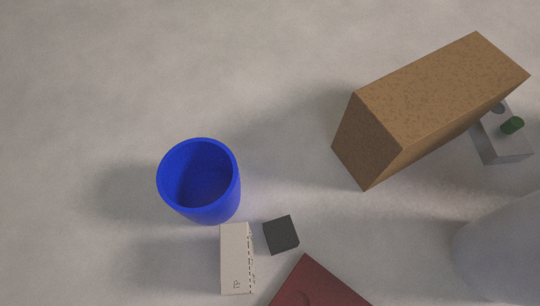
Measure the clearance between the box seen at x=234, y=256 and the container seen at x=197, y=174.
0.5 in
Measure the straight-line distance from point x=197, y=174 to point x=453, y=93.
9.2 in
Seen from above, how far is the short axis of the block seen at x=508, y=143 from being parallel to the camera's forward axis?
84 degrees
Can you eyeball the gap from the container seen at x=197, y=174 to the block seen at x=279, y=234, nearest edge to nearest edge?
1.1 in
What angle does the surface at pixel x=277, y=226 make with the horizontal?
0 degrees
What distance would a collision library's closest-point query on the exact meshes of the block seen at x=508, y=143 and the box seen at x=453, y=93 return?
0.4 in
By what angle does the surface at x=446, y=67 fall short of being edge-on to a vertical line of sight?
90 degrees
